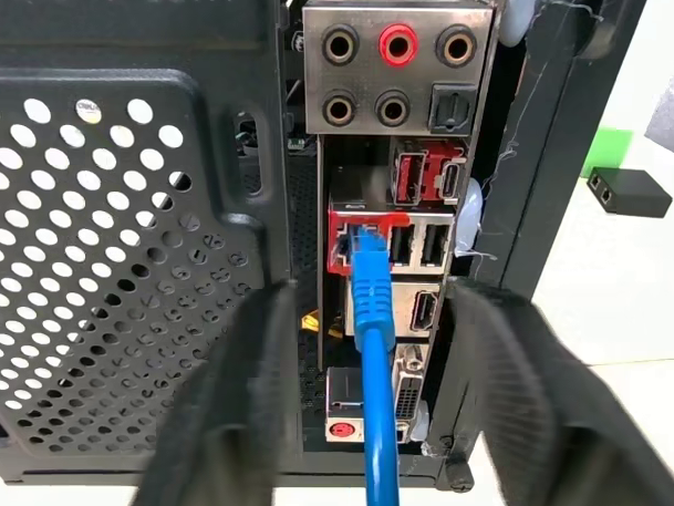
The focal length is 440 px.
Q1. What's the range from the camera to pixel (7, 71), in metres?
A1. 0.089 metres

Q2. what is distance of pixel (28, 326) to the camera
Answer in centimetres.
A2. 13.2 centimetres

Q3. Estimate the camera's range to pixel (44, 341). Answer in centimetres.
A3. 13.6 centimetres

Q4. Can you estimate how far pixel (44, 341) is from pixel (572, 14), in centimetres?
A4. 16.7 centimetres

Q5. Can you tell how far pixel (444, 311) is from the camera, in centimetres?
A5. 14.3 centimetres

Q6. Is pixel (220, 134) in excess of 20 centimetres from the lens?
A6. No

